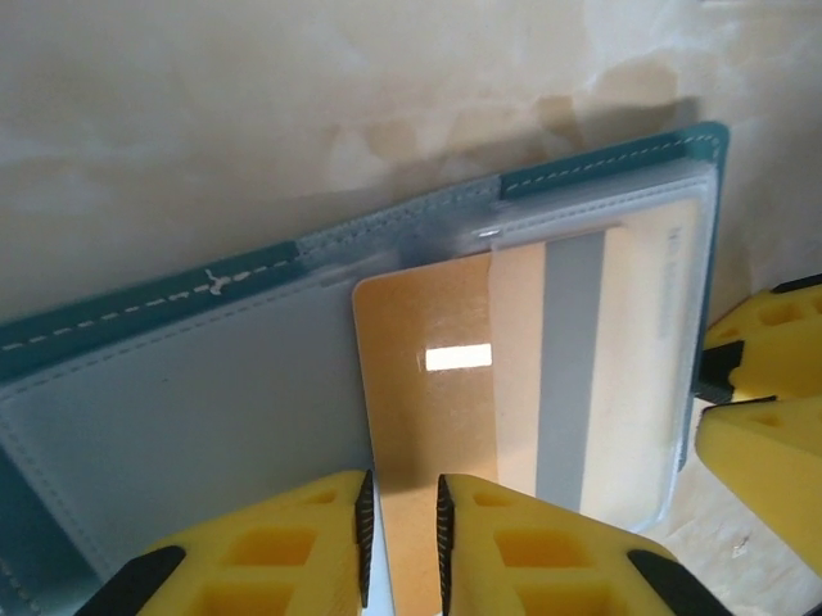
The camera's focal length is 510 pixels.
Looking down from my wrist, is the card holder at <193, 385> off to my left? yes
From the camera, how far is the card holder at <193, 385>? 80 mm
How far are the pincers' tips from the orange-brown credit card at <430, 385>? 21 mm
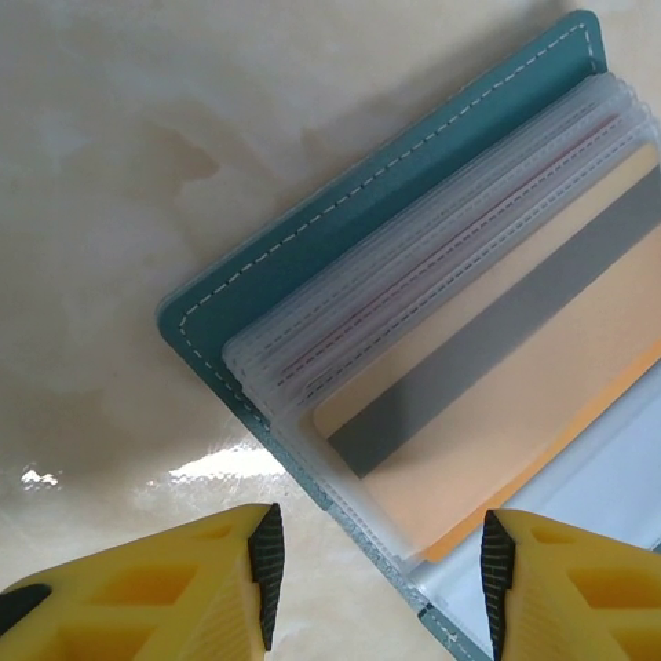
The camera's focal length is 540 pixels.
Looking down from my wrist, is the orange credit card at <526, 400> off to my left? no
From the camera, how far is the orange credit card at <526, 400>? 114 mm
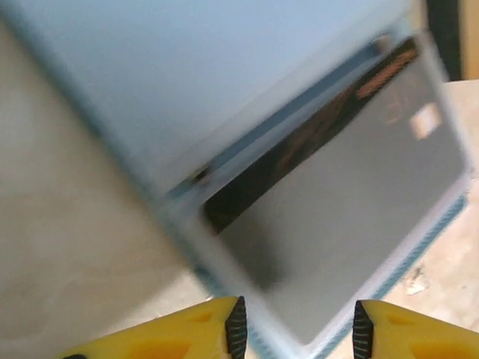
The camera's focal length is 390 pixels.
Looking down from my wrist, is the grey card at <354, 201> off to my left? no
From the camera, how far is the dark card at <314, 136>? 108 mm
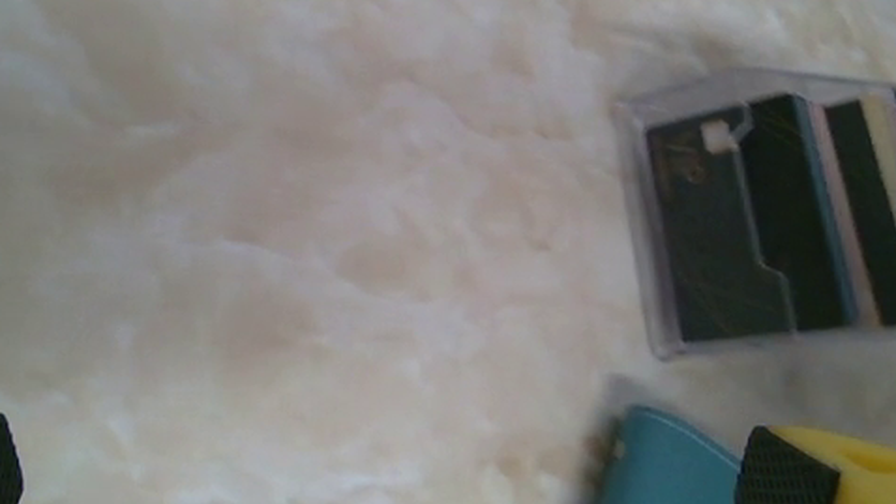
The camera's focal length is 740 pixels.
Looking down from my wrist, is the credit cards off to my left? no
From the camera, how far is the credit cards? 267 mm
